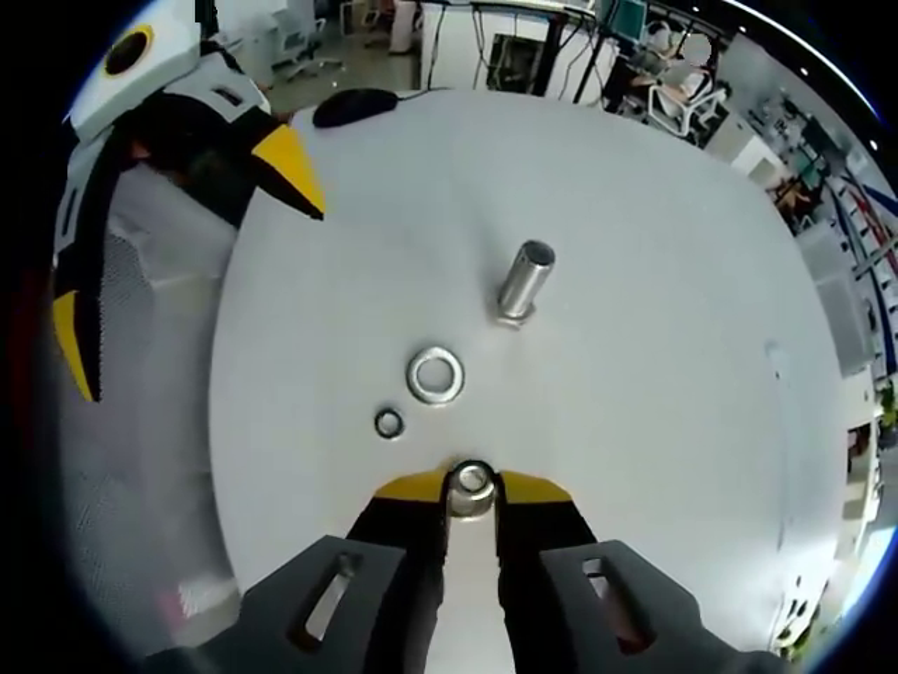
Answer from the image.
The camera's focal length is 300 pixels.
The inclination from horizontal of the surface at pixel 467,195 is 0 degrees.
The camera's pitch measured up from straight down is 21 degrees.
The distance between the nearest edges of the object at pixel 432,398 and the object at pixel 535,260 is 0.04 m.
